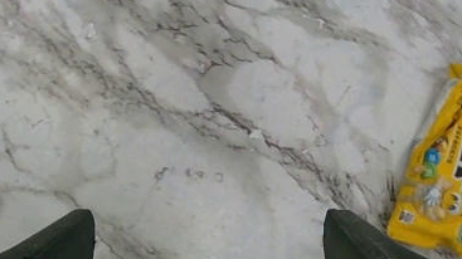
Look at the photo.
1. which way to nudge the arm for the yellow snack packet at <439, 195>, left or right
Right, judging by the image.
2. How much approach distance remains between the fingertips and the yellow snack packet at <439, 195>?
97 mm ahead.
